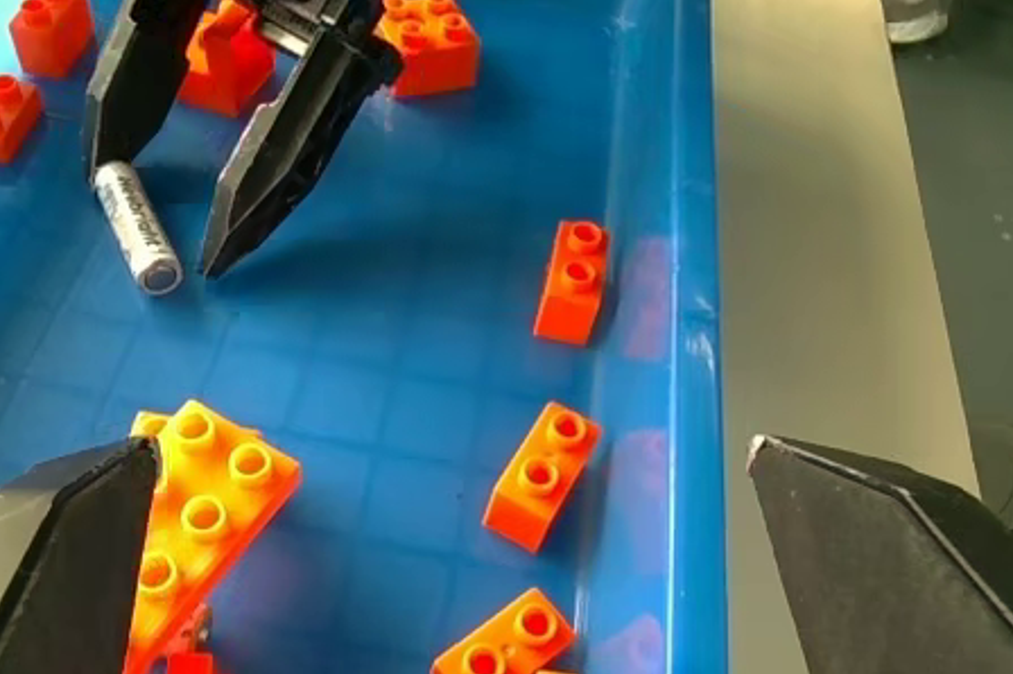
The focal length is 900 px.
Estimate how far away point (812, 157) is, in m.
0.313
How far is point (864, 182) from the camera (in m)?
0.309
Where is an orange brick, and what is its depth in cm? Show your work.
Position in the image: (532, 489)
Edges: (505, 537), (576, 414)
Size in pixels = sqrt((576 - 505)^2 + (537 - 414)^2) = 142 px
True size: about 3.4 cm
Depth = focal length * true size / size in pixels = 900 * 3.4 / 142 = 21.5 cm
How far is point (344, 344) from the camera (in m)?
0.249
